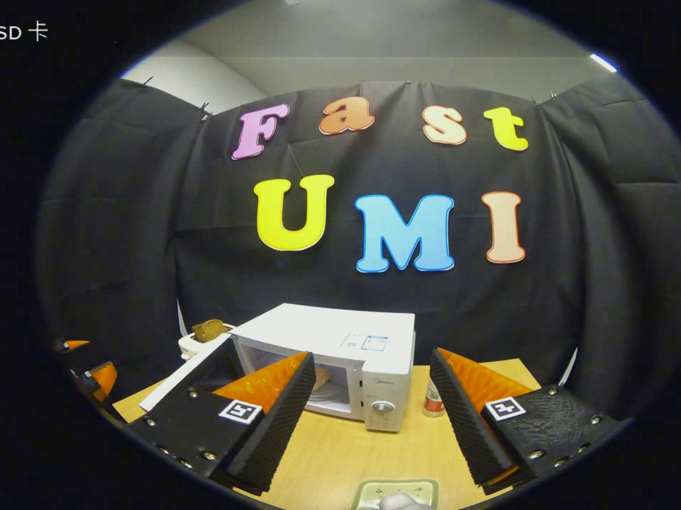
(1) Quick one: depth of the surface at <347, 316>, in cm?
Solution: It's 58.5 centimetres away.
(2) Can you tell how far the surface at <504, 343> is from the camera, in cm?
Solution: That's 64.8 centimetres.
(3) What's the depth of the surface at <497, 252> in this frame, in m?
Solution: 0.673 metres from the camera.
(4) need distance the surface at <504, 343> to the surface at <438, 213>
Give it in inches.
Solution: 25.1 inches or so.
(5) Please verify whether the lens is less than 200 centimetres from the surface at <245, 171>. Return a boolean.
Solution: True
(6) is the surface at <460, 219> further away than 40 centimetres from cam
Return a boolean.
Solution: True
